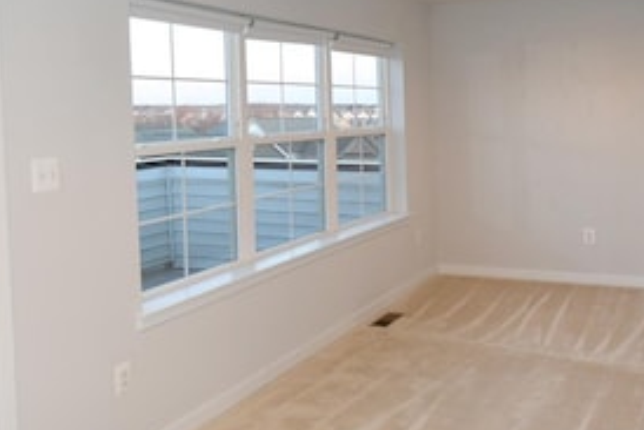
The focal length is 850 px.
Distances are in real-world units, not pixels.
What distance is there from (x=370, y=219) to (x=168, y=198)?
240cm

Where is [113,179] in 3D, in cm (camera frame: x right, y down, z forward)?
(-81, -14, 360)

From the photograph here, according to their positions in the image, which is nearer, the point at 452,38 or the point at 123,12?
the point at 123,12

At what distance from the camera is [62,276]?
3314mm

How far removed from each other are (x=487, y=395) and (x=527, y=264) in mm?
2882

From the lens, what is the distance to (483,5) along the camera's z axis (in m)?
6.82

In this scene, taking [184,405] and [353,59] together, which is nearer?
[184,405]

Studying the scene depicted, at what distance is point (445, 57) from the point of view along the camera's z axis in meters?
7.03

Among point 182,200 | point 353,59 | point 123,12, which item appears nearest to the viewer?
point 123,12

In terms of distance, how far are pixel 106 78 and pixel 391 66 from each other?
3375mm

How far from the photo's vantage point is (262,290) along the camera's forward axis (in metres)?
4.61

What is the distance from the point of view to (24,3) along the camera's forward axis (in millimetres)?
3139

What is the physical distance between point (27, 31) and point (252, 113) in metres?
1.76

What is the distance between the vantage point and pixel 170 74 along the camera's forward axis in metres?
4.16

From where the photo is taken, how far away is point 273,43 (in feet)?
16.2

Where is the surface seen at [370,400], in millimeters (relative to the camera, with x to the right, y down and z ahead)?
(249, 934, 4241)

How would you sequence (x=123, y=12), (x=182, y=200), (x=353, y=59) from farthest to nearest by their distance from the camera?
(x=353, y=59) > (x=182, y=200) > (x=123, y=12)

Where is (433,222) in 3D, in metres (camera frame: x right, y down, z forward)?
(0.96, 0.06, 7.17)

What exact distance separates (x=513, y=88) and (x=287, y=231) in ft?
8.43

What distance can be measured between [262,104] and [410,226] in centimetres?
217

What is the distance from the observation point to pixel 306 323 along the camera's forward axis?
506 centimetres

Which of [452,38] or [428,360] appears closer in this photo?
[428,360]

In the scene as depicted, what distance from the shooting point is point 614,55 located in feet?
20.8
